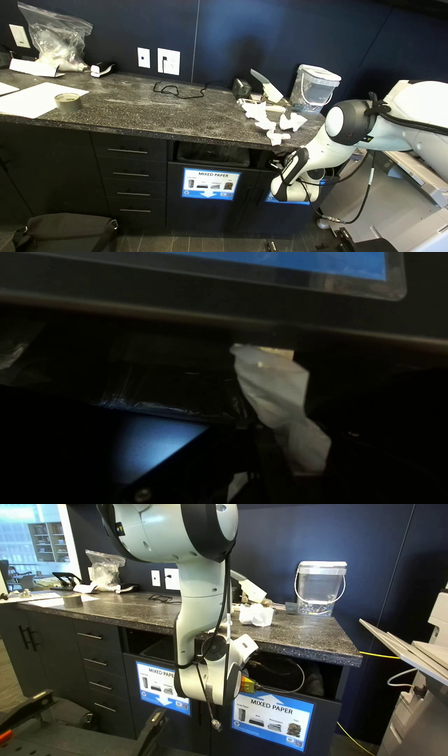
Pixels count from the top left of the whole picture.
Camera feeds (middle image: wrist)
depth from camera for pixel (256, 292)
9.0 centimetres
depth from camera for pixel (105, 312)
9.1 centimetres
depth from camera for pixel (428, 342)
8.8 centimetres
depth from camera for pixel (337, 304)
9.0 centimetres
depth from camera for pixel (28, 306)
9.3 centimetres
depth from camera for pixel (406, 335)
8.8 centimetres
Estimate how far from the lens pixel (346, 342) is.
9.1 centimetres
